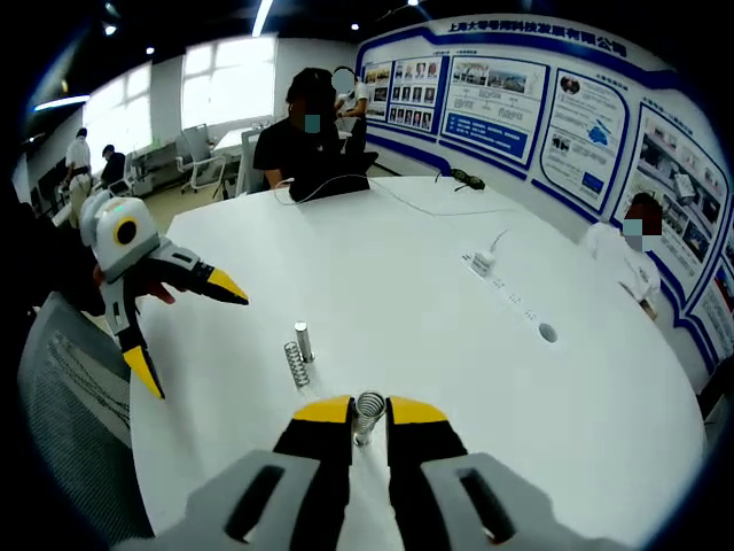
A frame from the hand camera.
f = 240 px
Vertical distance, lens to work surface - 0.236m
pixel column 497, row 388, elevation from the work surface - 0.000m
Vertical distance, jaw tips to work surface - 0.108m
